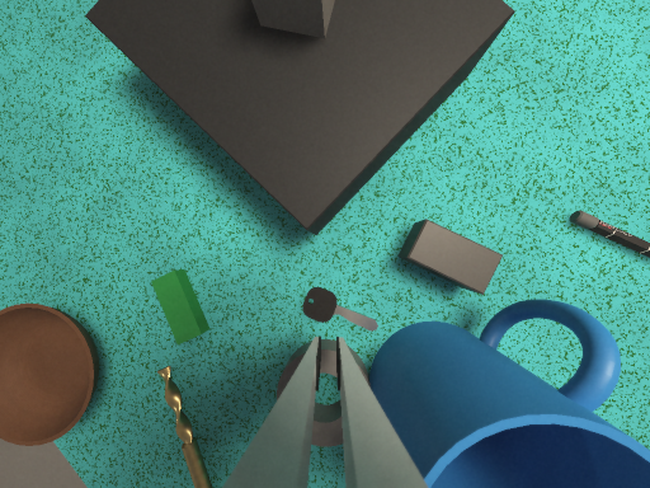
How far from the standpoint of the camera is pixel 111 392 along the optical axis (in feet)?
0.633

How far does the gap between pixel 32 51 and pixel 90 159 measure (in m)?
0.104

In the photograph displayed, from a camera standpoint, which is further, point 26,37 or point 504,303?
point 26,37

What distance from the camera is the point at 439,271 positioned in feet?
0.498

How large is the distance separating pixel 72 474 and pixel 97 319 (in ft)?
5.455

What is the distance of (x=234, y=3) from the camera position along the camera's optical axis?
139mm

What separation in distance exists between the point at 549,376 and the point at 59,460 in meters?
1.892

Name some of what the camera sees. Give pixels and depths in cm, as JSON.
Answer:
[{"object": "key", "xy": [331, 308], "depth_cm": 17.9}, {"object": "box", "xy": [305, 83], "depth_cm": 13.5}, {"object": "block", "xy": [450, 256], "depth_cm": 15.2}, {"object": "bowl", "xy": [43, 374], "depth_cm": 19.2}, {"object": "mug", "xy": [491, 395], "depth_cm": 9.0}]

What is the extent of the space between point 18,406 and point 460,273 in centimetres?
32.7

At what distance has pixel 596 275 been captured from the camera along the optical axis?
172 mm

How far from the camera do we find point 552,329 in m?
0.173

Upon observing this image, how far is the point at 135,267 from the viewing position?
0.635 feet

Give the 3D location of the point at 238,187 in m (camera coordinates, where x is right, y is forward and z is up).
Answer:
(-0.066, 0.190, 0.043)

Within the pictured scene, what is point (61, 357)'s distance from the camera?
0.629 ft

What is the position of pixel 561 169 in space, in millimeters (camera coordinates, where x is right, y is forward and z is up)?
(165, 175, 52)

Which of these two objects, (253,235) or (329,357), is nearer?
(329,357)

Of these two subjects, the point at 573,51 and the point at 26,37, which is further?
the point at 26,37

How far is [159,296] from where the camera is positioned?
0.180 m
